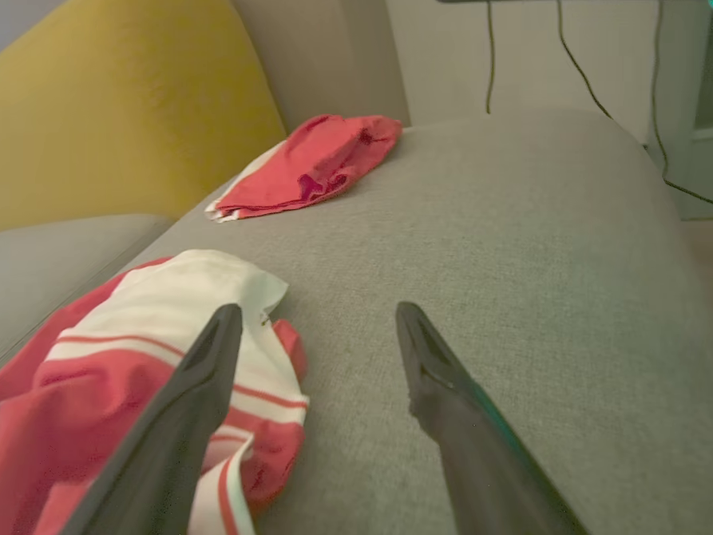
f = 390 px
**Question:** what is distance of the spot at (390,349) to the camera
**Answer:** 200 millimetres

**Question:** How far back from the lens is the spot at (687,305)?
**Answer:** 204 millimetres

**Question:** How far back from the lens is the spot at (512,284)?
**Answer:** 226 millimetres

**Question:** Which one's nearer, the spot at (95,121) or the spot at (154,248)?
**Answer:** the spot at (154,248)

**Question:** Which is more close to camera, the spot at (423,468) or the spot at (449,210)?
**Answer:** the spot at (423,468)

